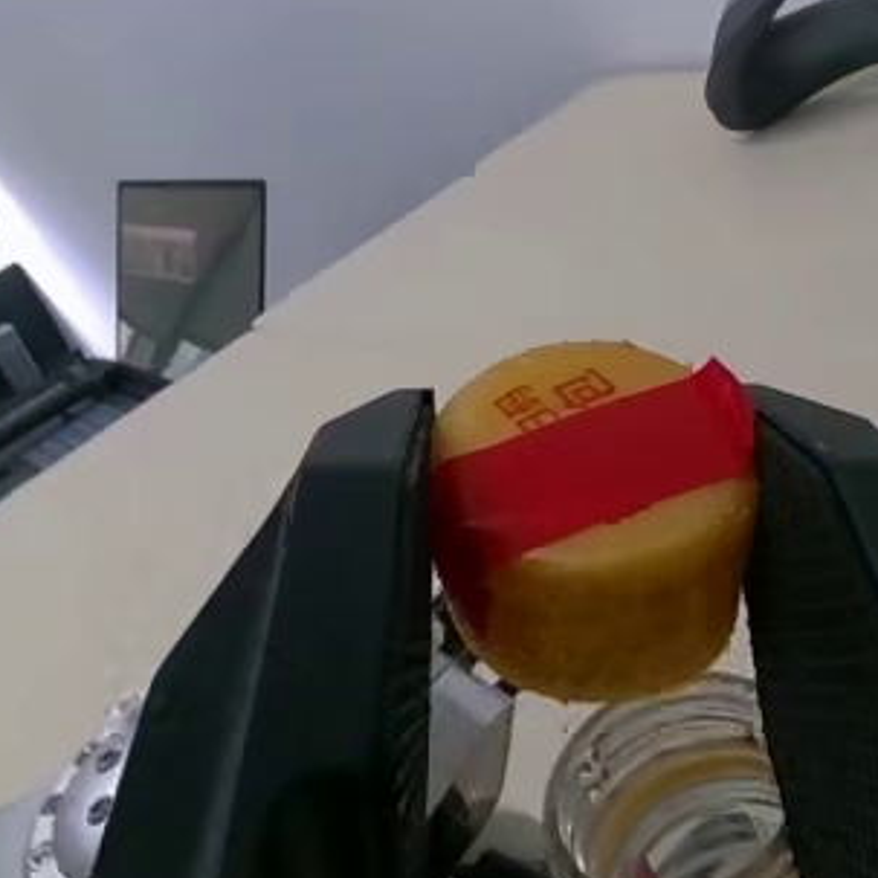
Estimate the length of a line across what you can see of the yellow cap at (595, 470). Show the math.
Real size ~ 2.9 cm
Opposite edges: (595, 343), (595, 699)
Apparent size = 699 - 343 = 356 px
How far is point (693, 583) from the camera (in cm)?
8.5
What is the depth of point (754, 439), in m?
0.090
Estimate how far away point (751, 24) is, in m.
0.661
